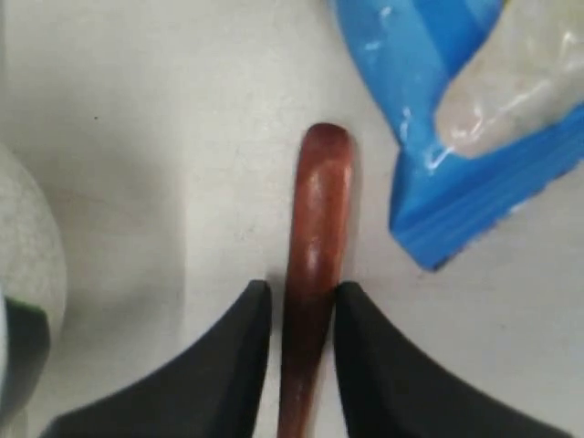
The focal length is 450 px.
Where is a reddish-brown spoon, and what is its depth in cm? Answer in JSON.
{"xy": [325, 161], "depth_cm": 10.8}
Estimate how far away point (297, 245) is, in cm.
11.4
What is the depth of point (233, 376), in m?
0.074
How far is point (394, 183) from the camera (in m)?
0.069
